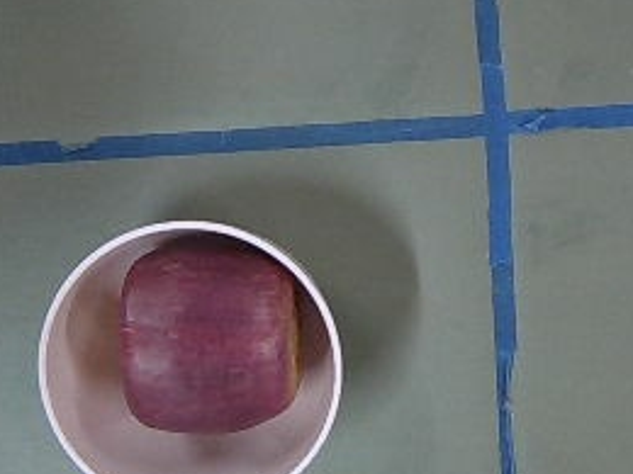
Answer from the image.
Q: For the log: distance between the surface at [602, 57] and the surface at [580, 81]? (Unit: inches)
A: As the crow flies, the surface at [602, 57] to the surface at [580, 81] is 0.6 inches.
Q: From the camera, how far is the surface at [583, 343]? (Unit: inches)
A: The range from the camera to the surface at [583, 343] is 19.6 inches.
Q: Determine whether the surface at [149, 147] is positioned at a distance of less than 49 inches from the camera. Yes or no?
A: yes
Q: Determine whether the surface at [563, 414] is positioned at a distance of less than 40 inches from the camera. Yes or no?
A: yes
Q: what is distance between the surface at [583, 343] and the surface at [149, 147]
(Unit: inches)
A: The distance of the surface at [583, 343] from the surface at [149, 147] is about 8.2 inches.
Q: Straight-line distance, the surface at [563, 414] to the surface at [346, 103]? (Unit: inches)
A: The distance separating the surface at [563, 414] and the surface at [346, 103] is roughly 6.7 inches.
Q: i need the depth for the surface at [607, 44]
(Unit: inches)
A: Measured from the camera, the surface at [607, 44] is 18.5 inches away.
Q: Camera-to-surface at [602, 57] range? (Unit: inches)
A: The depth of the surface at [602, 57] is 18.6 inches.
